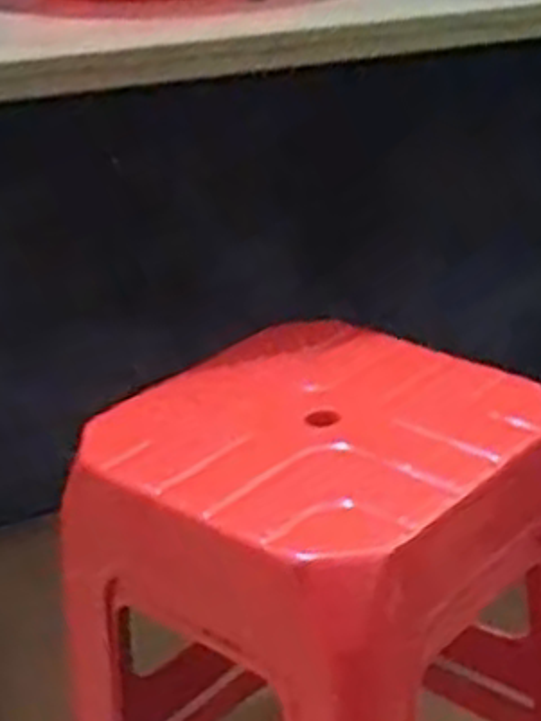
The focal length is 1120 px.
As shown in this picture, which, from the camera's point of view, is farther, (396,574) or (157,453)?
(157,453)

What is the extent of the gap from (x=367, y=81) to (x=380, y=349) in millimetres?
200

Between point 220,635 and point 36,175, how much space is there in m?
0.401

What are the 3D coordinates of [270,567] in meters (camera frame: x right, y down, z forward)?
(0.000, 0.129, 0.691)

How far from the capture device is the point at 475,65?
0.900 m

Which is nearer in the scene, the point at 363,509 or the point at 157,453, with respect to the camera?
the point at 363,509

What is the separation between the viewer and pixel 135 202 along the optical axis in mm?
1007

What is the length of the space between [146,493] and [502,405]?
0.265 meters

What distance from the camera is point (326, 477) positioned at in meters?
0.732

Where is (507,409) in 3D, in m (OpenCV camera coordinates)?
(0.173, 0.035, 0.806)

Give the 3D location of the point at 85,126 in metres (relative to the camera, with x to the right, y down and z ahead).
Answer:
(-0.138, -0.174, 0.908)

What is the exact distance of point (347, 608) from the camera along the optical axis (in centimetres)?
67.3

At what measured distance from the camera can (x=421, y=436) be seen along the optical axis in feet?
2.488

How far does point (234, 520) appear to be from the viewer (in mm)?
702

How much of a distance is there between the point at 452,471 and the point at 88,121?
404 millimetres

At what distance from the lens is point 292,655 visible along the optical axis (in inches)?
28.18

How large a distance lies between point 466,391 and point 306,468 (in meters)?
0.153

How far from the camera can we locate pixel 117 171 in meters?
0.967

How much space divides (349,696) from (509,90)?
517 mm

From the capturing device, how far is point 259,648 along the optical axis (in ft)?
2.403
